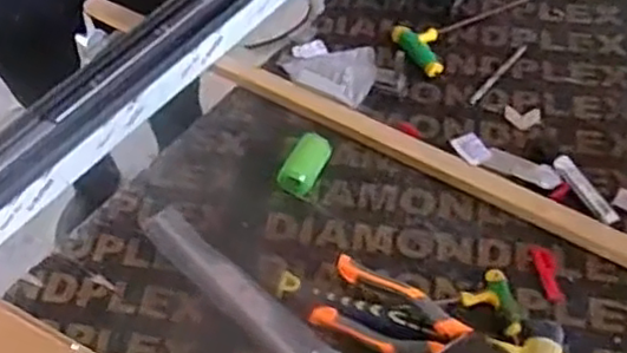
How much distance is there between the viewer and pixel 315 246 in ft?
2.544

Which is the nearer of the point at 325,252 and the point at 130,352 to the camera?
the point at 130,352

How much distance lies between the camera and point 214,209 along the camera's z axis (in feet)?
2.630

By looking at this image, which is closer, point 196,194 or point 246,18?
point 196,194

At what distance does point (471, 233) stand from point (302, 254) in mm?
173

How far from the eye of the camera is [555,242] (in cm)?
78.1

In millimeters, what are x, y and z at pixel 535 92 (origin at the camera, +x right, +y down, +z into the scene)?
(256, -97, 921)

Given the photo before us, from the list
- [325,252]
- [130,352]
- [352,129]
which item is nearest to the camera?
[130,352]

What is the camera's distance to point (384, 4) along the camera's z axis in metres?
0.992

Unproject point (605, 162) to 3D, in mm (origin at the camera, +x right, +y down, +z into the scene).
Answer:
(309, -14, 849)

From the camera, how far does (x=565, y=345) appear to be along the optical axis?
701 millimetres

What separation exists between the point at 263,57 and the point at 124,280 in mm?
343

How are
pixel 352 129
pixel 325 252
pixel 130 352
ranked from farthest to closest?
pixel 352 129 → pixel 325 252 → pixel 130 352

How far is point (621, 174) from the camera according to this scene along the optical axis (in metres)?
0.843

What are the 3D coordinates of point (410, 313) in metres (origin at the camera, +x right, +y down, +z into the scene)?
(0.088, 0.126, 0.705)

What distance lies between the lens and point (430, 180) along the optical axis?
838mm

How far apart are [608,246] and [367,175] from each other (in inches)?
9.76

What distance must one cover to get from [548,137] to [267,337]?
39.5 cm

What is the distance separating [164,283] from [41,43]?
1.957 ft

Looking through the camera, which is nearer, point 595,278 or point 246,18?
point 595,278

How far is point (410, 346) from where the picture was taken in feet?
2.220

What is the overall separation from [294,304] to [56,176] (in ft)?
0.940

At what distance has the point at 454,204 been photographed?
81.6 centimetres
